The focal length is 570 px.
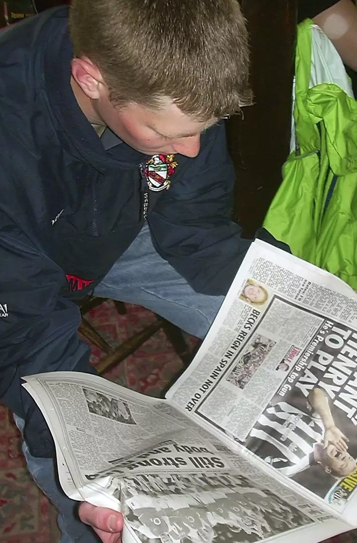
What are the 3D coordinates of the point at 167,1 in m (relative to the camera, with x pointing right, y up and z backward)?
(-0.01, 0.24, -0.51)

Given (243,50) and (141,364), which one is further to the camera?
(141,364)

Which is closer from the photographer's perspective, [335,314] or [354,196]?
[335,314]

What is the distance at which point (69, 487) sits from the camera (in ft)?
1.65

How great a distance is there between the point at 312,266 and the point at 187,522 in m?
0.35

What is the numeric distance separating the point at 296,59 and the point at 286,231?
0.27 meters

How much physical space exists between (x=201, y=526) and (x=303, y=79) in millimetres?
653

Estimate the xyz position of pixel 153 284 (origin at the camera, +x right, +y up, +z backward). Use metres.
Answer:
(-0.04, -0.02, -0.90)

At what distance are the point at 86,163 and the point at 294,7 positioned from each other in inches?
15.7

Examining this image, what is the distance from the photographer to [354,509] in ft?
2.00

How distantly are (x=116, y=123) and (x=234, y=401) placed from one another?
364mm

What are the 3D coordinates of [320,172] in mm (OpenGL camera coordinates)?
(231, 160, -914)

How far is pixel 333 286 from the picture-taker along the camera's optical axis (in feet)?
2.34

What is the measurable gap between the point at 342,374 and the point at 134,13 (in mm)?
462

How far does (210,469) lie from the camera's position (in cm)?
62

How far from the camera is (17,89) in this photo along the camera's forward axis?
24.5 inches

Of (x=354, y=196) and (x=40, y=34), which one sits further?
(x=354, y=196)

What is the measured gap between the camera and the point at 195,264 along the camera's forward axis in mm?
858

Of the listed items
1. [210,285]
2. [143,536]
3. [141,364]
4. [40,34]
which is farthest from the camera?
[141,364]

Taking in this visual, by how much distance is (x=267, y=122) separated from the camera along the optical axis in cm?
93

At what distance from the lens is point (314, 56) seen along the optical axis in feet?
2.93

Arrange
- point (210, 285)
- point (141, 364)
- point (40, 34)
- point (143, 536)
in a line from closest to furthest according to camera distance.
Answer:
point (143, 536) < point (40, 34) < point (210, 285) < point (141, 364)

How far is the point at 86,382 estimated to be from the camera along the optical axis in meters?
0.65
